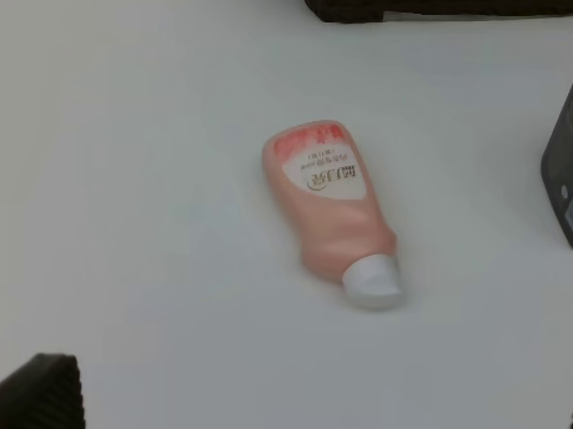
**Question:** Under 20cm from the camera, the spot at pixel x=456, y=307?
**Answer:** No.

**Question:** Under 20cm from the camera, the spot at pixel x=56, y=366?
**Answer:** Yes.

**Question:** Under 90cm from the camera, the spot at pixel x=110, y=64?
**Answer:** Yes.

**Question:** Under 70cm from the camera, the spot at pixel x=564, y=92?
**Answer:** Yes.

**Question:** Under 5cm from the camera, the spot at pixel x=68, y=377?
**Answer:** No.

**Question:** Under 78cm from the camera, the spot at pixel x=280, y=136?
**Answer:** Yes.

